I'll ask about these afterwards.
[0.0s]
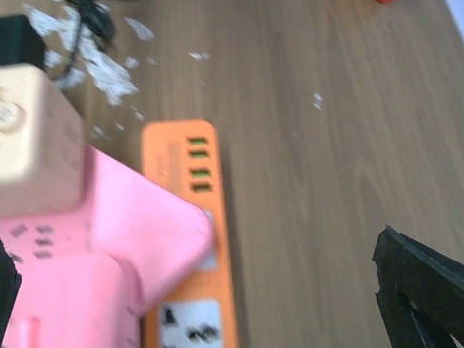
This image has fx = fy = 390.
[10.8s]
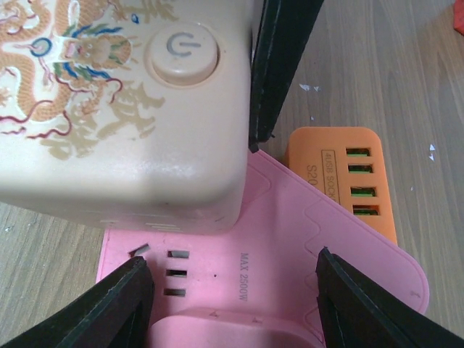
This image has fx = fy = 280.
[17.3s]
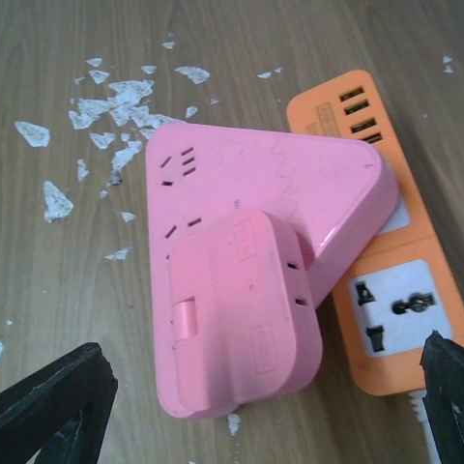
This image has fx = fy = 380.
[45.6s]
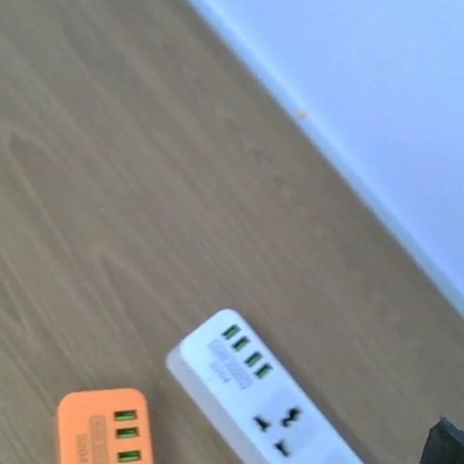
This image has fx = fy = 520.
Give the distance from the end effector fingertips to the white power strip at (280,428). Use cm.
23.0
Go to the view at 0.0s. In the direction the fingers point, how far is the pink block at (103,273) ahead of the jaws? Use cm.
5.2
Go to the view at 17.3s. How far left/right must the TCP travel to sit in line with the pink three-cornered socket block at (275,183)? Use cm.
right: 0.3
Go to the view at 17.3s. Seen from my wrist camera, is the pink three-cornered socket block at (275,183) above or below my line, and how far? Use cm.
up: 1.9
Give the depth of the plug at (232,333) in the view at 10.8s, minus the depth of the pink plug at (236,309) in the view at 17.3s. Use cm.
-5.2
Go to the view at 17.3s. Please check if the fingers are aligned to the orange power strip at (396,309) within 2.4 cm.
No.
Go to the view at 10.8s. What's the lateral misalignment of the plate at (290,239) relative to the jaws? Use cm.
right: 2.0
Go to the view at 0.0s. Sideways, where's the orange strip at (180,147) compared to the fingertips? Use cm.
left: 0.9
